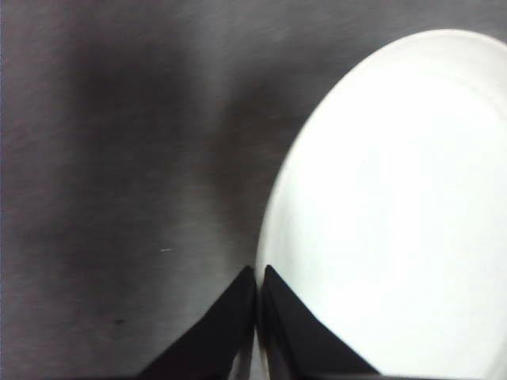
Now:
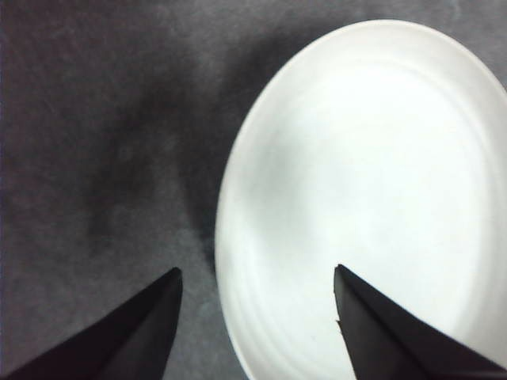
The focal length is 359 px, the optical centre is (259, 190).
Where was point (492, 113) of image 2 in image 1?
out of view
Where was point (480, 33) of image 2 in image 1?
out of view
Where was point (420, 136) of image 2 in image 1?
out of view
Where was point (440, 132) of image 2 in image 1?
out of view
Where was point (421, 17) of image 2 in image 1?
out of view
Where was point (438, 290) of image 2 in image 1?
out of view
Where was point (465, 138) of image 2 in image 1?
out of view
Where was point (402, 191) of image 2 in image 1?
out of view
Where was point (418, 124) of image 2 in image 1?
out of view
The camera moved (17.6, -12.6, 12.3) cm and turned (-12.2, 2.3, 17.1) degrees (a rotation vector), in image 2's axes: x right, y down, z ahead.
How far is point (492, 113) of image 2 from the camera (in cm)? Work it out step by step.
Match in image 1: out of view, so can't triangulate
Depth by eye ≈ 21.7 cm
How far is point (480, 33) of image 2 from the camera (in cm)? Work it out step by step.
Match in image 1: out of view, so can't triangulate
Depth by eye ≈ 23.8 cm
